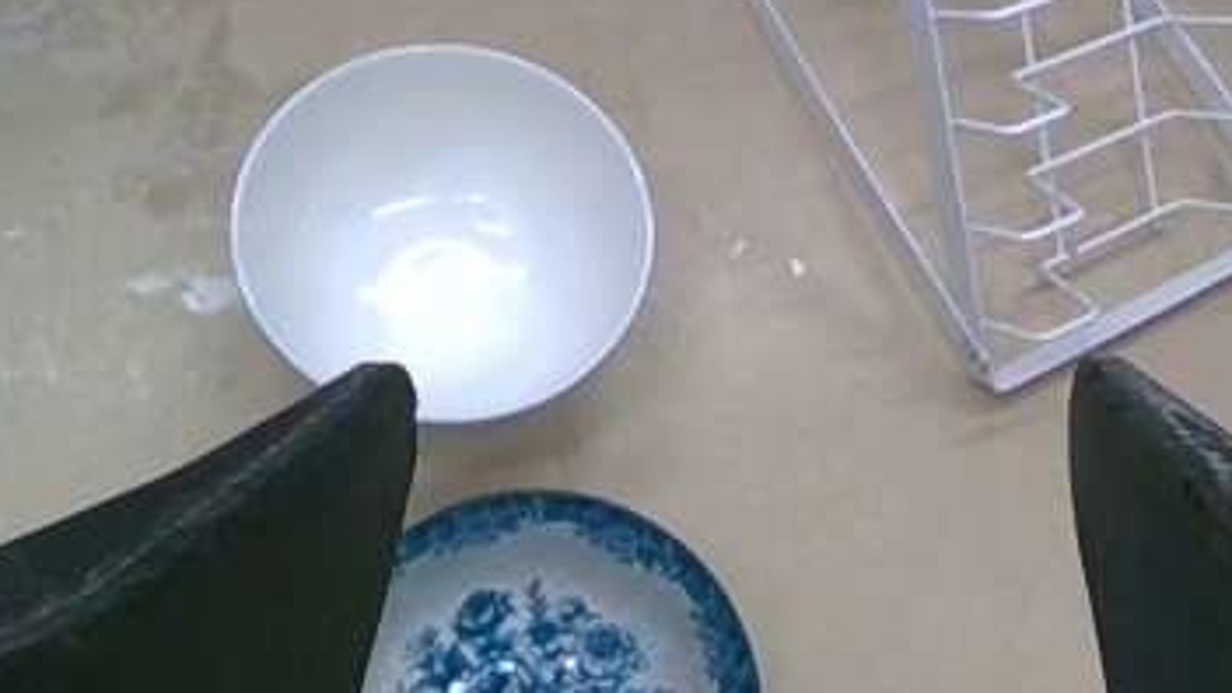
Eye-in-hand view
If you covered the half of the photo that does show the dish rack near [1072, 166], which half would stay visible, left or right? left
Suppose the photo fades out column by column, beginning on the right. Is the dish rack near [1072, 166] gone before the middle of the picture? yes
